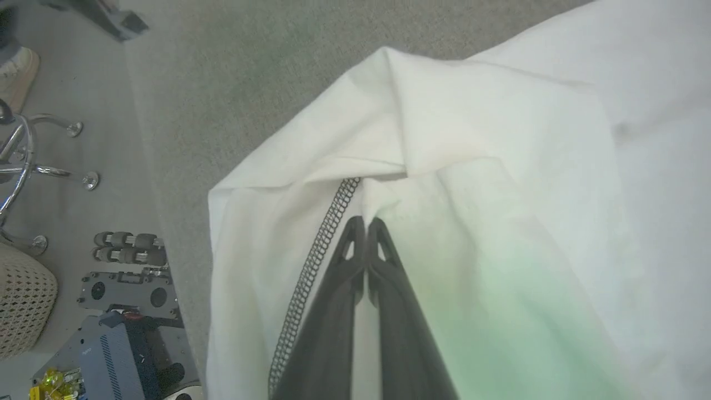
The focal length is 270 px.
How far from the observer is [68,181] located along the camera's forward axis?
0.932 meters

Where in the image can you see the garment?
(500, 138)
